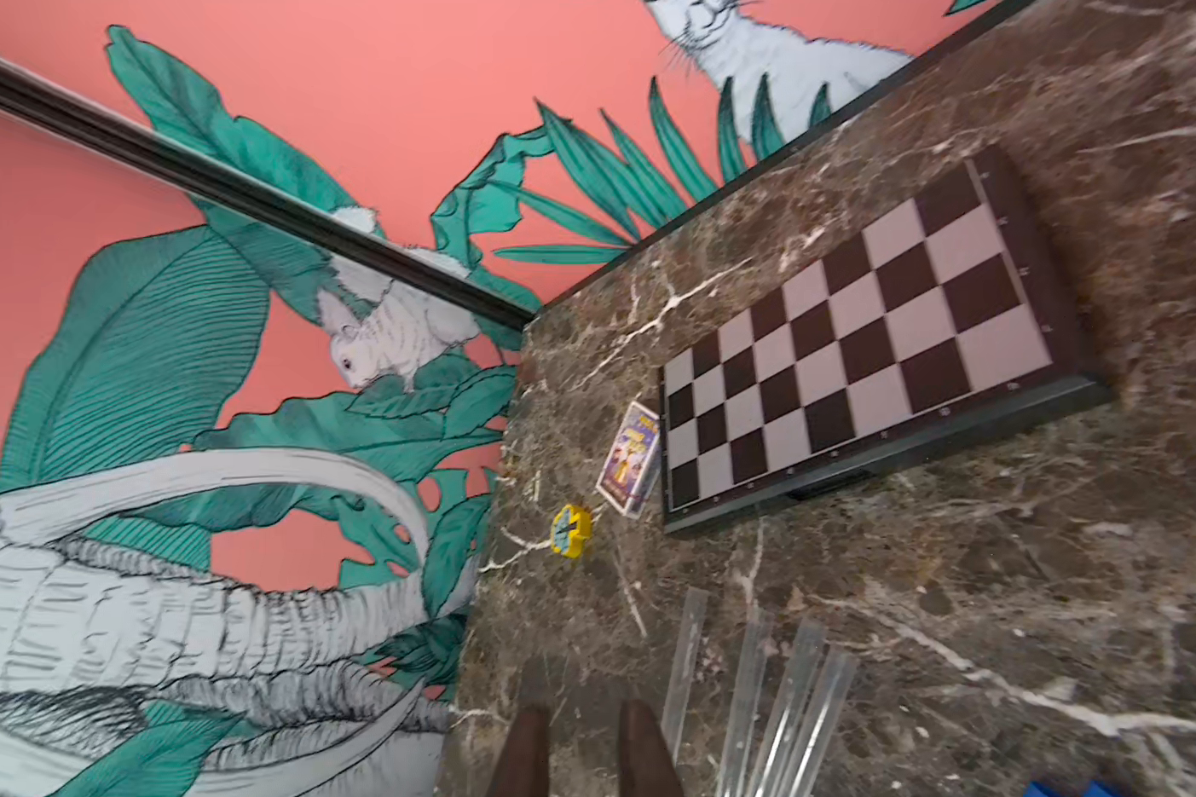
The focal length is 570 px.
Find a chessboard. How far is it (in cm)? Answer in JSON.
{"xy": [913, 348], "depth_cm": 32.1}
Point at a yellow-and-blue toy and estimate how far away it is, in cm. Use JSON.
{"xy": [572, 525], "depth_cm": 59.2}
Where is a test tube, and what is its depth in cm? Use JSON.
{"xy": [754, 646], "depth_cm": 37.8}
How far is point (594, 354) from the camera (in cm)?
68.6
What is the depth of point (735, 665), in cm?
39.4
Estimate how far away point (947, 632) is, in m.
0.293
